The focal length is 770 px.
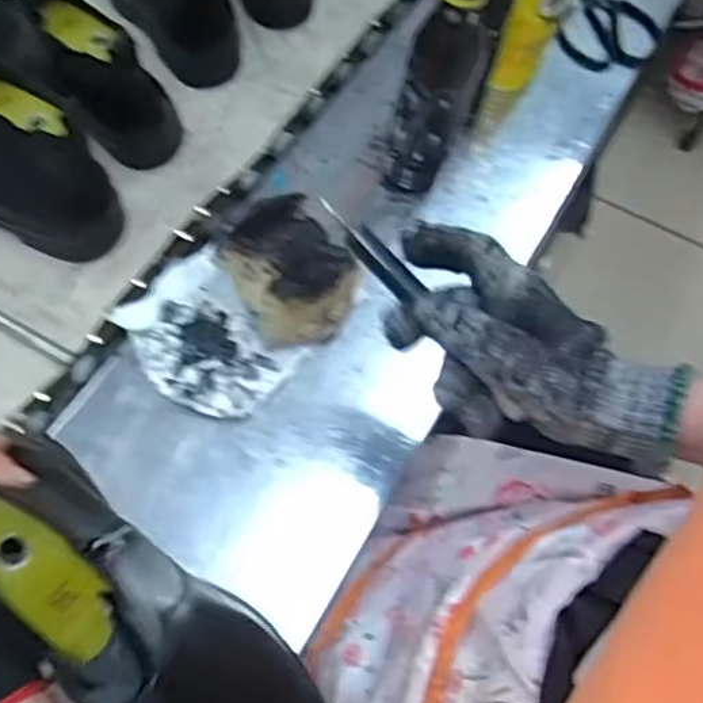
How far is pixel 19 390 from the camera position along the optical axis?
59.5cm

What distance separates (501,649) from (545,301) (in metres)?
0.181

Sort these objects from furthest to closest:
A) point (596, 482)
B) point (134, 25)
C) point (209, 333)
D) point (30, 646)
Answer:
point (134, 25) → point (209, 333) → point (596, 482) → point (30, 646)

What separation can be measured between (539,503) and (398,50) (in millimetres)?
443

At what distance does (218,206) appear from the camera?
2.259ft

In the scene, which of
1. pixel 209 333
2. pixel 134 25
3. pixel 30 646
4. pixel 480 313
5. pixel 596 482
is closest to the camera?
pixel 30 646

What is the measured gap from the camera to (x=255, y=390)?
1.892 feet

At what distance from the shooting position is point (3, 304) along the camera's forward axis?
2.069ft

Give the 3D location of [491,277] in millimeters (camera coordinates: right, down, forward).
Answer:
(79, -43, 450)

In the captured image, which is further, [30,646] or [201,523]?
[201,523]

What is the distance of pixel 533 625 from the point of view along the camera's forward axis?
381 mm

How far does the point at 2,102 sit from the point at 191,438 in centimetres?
28.6

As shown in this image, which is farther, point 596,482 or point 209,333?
point 209,333

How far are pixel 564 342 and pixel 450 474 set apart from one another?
0.194 meters

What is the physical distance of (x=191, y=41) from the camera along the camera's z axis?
0.725 meters

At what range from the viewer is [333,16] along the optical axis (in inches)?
32.31

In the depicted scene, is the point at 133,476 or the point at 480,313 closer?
the point at 480,313

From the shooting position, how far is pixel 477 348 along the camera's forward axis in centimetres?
43.7

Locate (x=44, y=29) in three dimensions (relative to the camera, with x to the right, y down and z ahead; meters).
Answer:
(-0.245, -0.256, 0.578)

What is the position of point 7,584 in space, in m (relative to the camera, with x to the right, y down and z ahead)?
(-0.147, 0.099, 0.328)

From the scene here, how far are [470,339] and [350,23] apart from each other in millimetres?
511

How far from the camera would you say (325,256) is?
1.854ft

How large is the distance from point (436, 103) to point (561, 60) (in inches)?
9.05
